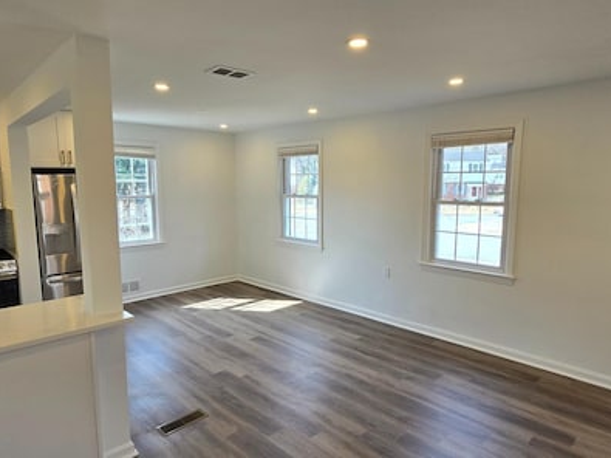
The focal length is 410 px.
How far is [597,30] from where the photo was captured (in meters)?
2.07

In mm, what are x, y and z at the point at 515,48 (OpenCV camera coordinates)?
(1214, -1039, 2352)

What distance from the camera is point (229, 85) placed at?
10.7ft

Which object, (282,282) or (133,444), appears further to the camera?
(282,282)

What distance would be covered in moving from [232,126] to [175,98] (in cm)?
186

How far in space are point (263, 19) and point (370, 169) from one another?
2869mm

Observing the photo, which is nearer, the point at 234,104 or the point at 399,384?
the point at 399,384

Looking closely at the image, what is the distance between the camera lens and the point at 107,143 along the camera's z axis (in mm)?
2196

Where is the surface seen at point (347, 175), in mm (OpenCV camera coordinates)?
(501, -638, 4884)

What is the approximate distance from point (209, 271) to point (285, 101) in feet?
10.8

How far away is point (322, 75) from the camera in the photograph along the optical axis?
9.68ft

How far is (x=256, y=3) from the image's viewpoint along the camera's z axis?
1.76 metres

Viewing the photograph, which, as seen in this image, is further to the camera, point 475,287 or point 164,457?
point 475,287

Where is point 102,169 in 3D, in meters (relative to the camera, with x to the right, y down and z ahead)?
(-1.08, -0.32, 2.18)

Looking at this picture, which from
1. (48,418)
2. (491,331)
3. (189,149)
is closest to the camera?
(48,418)

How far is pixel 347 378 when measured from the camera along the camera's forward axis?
3.35 meters

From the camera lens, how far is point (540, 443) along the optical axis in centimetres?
250

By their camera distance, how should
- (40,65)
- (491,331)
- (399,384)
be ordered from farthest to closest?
(491,331) → (399,384) → (40,65)

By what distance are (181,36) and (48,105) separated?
124 cm

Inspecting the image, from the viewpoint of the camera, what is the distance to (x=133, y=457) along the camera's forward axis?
237 centimetres

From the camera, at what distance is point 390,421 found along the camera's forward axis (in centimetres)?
274

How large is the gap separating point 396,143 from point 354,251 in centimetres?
137

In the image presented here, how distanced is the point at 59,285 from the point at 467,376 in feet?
13.2
